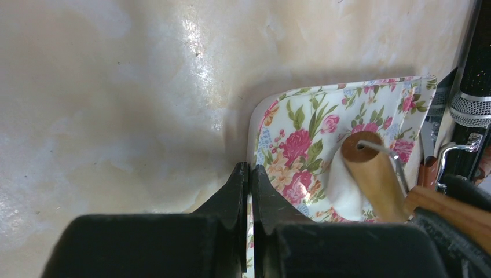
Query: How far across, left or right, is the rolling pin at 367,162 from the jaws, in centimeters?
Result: right 8.3 cm
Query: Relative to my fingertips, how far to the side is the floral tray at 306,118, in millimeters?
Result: right 37 mm
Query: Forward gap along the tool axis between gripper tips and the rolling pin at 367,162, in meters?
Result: 0.019 m
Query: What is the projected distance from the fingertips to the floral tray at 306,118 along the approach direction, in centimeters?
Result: 3.6 cm
